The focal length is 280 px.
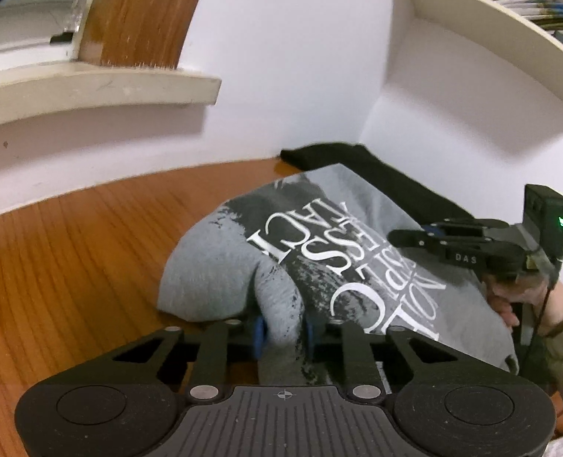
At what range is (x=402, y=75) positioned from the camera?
587 millimetres

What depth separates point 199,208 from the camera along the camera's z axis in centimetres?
25.4

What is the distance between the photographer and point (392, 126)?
0.651 meters

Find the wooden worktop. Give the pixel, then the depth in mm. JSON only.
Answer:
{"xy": [75, 257], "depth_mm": 155}

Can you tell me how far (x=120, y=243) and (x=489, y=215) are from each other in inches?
29.04

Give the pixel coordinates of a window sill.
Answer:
(101, 91)

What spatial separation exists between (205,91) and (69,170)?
152 millimetres

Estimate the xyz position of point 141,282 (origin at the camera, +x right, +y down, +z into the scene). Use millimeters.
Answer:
(-92, 34, 165)

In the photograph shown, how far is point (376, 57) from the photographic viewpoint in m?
0.529

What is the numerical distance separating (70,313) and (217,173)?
0.773ft

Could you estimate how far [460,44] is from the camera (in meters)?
0.454

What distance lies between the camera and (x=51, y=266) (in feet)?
0.461

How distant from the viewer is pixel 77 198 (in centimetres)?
20.4

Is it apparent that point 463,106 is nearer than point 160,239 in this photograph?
No

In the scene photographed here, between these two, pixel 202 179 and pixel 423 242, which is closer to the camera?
pixel 423 242

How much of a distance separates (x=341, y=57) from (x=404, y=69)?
25.8cm

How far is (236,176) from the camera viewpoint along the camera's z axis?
33.5 centimetres

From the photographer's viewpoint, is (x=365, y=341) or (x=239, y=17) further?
(x=239, y=17)

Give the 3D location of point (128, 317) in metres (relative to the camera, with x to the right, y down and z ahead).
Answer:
(-0.090, 0.051, 0.140)
